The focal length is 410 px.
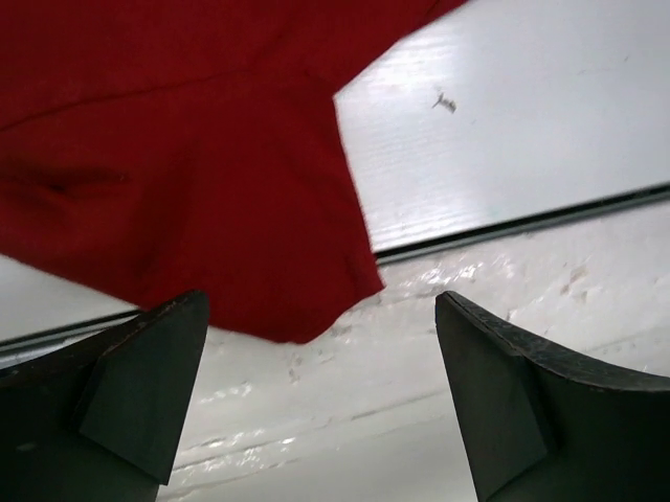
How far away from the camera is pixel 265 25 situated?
186mm

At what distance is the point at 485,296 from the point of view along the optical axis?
0.243m

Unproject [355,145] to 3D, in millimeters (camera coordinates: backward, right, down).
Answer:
(-211, 9, -57)

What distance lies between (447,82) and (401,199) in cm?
6.6

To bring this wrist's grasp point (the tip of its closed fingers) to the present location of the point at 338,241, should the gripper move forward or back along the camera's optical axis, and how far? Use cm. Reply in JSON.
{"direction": "forward", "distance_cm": 6.2}

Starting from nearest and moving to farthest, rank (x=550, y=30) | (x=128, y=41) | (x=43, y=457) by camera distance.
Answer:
(x=43, y=457), (x=128, y=41), (x=550, y=30)

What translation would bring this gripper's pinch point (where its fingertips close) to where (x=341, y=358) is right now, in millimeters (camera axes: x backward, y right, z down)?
(-81, 8, 41)

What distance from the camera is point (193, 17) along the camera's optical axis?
0.177m

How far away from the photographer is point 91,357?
0.088m

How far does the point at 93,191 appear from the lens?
177 millimetres

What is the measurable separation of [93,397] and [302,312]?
0.137 meters

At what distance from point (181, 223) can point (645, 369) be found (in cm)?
31.9

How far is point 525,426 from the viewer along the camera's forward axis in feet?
0.268

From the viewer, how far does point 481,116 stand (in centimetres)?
22.2

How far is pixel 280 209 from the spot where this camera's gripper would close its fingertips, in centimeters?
6.8

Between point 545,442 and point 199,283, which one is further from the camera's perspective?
point 199,283

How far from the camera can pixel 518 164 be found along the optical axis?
0.232 meters

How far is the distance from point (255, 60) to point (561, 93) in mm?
169

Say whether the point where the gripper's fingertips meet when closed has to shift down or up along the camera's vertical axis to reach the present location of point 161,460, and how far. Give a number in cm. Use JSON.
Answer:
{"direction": "down", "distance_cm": 4.1}

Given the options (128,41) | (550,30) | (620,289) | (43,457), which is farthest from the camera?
(620,289)

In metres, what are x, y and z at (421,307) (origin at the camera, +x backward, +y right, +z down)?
(-0.236, 0.048, 0.029)

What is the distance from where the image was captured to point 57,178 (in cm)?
17.0

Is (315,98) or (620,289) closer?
(315,98)

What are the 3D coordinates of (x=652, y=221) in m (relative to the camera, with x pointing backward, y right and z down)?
(-0.258, 0.201, -0.023)

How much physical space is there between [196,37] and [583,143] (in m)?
0.217

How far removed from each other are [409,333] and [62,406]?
18.9 centimetres

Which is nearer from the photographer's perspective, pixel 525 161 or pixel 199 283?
pixel 199 283
